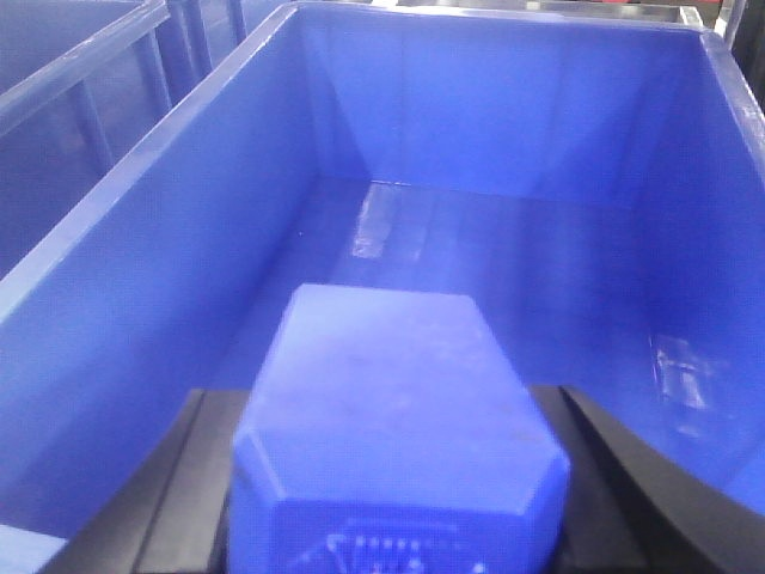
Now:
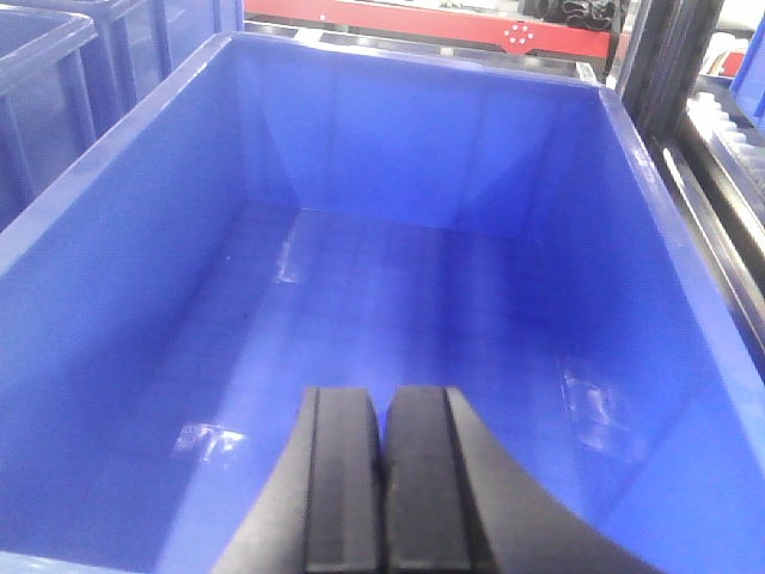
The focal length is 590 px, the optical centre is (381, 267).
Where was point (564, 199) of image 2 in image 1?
[660, 160]
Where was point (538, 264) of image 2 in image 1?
[630, 234]
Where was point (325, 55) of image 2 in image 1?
[393, 18]
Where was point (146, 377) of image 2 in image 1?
[220, 352]
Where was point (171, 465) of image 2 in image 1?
hidden
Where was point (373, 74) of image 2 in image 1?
[444, 35]
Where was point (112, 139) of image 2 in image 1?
[176, 118]
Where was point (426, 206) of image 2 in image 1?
[504, 174]
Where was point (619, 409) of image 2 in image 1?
[718, 396]
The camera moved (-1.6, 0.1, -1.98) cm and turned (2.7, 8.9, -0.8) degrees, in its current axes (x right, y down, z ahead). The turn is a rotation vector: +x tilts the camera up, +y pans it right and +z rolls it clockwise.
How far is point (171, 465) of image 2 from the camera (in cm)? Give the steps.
Same point in image 1: hidden, so can't triangulate
Estimated depth: about 37.6 cm
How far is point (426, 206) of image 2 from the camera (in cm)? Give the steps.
Same point in image 1: (504, 174)
Lens distortion: small
With the camera's turn undone = (504, 174) rotated by (-2.7, -8.9, 0.8) degrees = (411, 205)
Shift in x = 411 - 426 = -15 px
Pixels from centre = 411 - 381 = 30 px
Depth = (focal length * move right - pixels from centre * move ahead) / shift = (590 * (-1.6) - 30 * (-1.98)) / (-15) = (-944 - (-59.4)) / (-15) = -884.6 / (-15) = 59.0 cm
